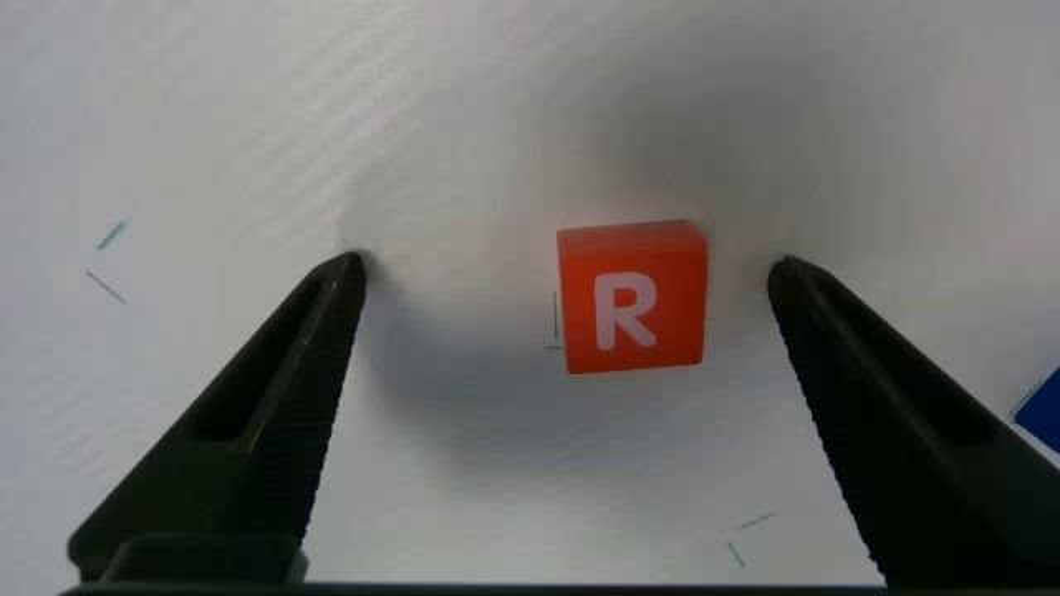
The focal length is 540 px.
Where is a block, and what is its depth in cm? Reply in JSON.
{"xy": [635, 264], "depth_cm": 10.6}
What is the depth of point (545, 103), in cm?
10.9
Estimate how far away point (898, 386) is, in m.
0.09
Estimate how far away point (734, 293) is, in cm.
12.6
